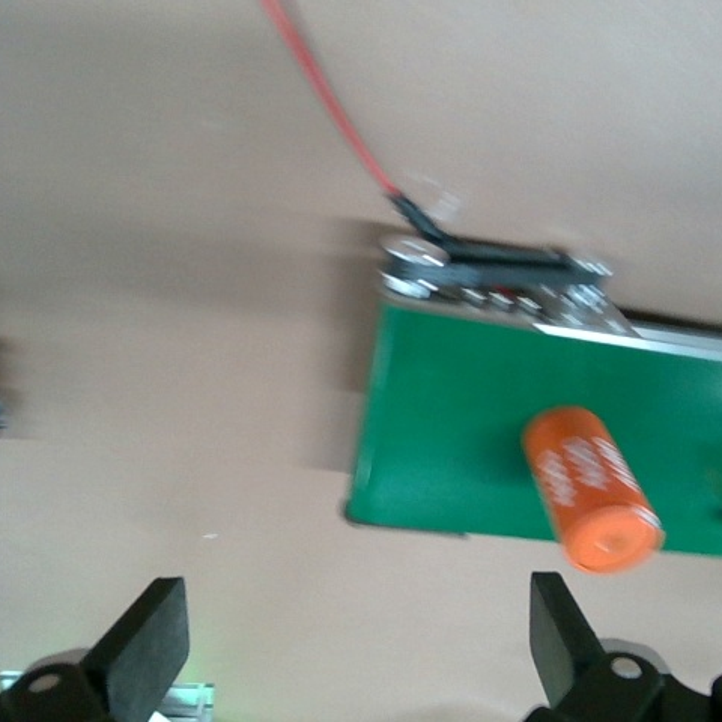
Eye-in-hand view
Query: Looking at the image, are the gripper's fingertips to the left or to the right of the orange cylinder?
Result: left
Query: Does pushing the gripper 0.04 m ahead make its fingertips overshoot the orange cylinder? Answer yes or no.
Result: no
